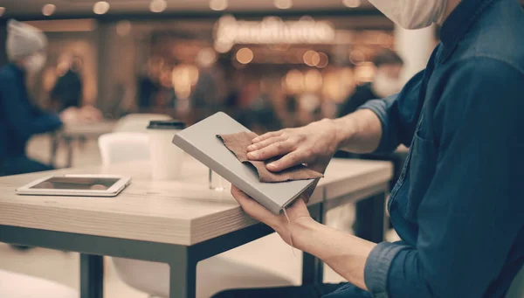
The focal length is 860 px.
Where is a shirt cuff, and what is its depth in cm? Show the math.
Position in the image: (382, 118)
Endpoints: (375, 100), (386, 150)
Size in the image = √((386 − 375)² + (150 − 100)²) = 51 px
Physical size ≈ 9.7 cm
Distance = focal length × physical size ÷ size in the image = 860 × 9.7 ÷ 51 = 163.6 cm
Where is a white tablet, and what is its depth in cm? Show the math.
Position in the image: (76, 185)
Endpoints: (17, 189), (128, 183)
Size in the image = √((128 − 17)² + (189 − 183)²) = 111 px
Physical size ≈ 18.6 cm
Distance = focal length × physical size ÷ size in the image = 860 × 18.6 ÷ 111 = 144.1 cm
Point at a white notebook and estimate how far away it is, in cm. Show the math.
Position in the image: (230, 166)
Endpoints: (187, 128), (292, 201)
Size in the image = √((292 − 187)² + (201 − 128)²) = 128 px
Physical size ≈ 19.3 cm
Distance = focal length × physical size ÷ size in the image = 860 × 19.3 ÷ 128 = 129.7 cm
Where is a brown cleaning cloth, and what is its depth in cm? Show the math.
Position in the image: (264, 174)
Endpoints: (217, 135), (320, 177)
Size in the image = √((320 − 217)² + (177 − 135)²) = 111 px
Physical size ≈ 17.4 cm
Distance = focal length × physical size ÷ size in the image = 860 × 17.4 ÷ 111 = 134.8 cm
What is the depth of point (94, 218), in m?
1.253
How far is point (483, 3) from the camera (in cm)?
118.8
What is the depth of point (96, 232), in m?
1.254
